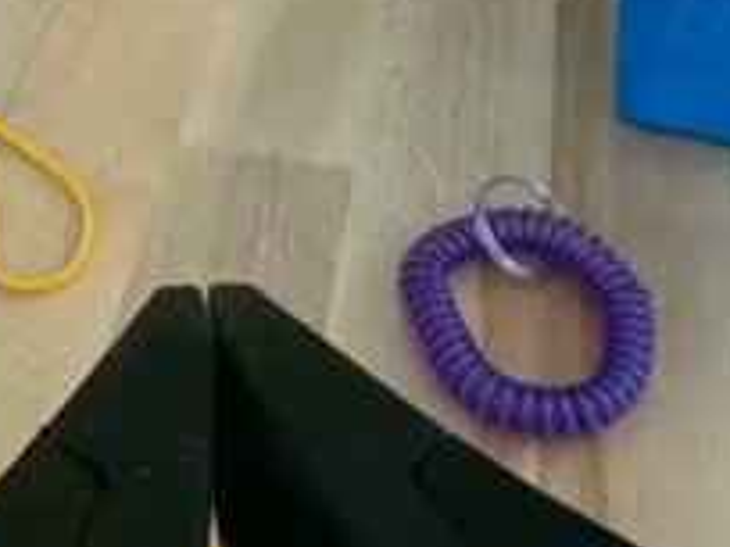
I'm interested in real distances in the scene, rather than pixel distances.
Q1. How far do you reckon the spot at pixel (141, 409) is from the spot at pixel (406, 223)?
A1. approximately 20.3 cm

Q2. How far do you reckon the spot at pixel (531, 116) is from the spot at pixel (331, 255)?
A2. approximately 6.8 cm

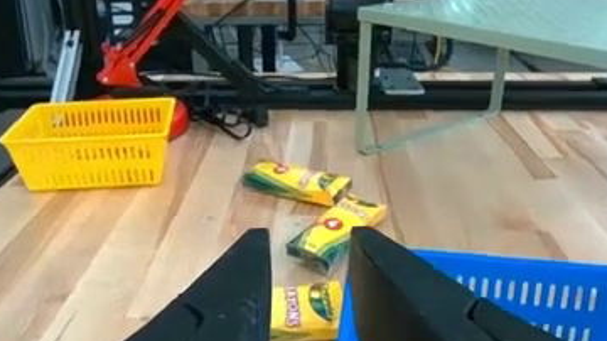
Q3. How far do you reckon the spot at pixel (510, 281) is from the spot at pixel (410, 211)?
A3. approximately 17.0 cm

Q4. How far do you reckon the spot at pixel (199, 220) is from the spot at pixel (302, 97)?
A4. approximately 30.8 cm

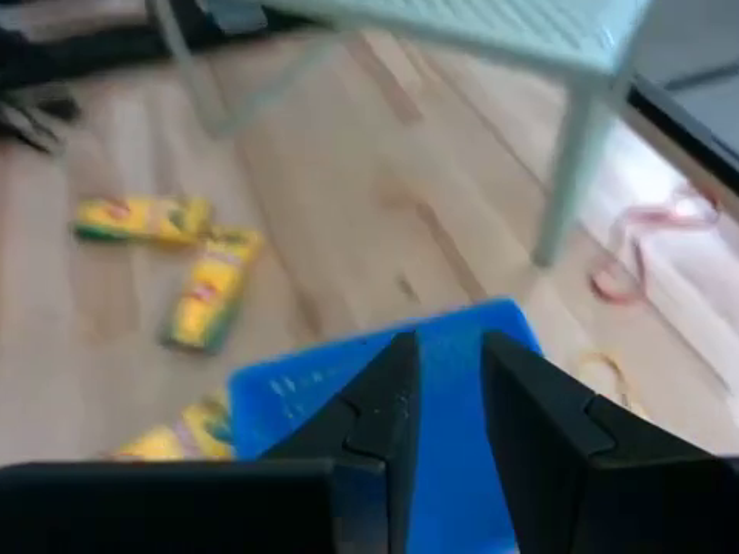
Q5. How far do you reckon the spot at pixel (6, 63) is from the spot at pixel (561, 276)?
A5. approximately 54.4 cm

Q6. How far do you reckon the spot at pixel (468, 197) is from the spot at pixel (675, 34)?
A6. approximately 224.7 cm

